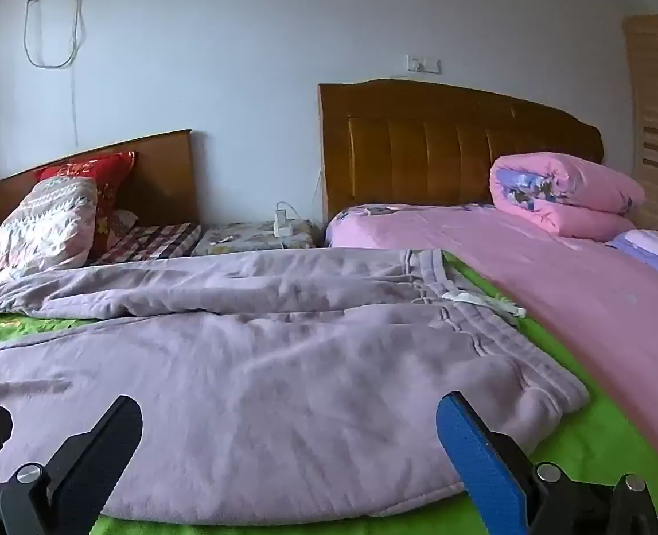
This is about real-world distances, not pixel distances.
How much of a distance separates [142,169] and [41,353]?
1.462m

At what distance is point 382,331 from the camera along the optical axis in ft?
1.040

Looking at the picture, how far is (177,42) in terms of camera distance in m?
1.367

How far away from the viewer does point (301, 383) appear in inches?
10.47

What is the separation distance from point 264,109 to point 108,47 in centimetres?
93.3

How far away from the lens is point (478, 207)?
1520 millimetres

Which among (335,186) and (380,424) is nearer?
(380,424)

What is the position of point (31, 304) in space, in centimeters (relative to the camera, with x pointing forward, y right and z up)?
(42.2, -48.0, -4.9)

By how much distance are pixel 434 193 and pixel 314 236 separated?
602 mm

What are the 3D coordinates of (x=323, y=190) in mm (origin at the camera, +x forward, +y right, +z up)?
(1636, -20, 363)

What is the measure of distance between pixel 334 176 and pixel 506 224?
2.533 ft

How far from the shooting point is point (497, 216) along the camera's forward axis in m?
1.347

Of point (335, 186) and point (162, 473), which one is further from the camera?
point (335, 186)

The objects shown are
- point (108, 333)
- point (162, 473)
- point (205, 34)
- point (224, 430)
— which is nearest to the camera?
point (162, 473)

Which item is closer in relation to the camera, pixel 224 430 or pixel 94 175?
pixel 224 430

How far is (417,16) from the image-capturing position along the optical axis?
57.57 inches

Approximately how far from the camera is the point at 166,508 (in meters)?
0.155

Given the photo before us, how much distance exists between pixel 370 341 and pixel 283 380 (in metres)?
0.086

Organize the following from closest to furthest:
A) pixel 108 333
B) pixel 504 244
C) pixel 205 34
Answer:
1. pixel 108 333
2. pixel 504 244
3. pixel 205 34

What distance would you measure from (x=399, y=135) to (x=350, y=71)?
408 mm

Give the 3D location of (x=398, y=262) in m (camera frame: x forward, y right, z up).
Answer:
(0.522, 0.104, 0.008)

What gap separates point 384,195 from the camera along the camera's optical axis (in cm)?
157.1

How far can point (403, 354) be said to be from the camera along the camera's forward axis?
287 millimetres
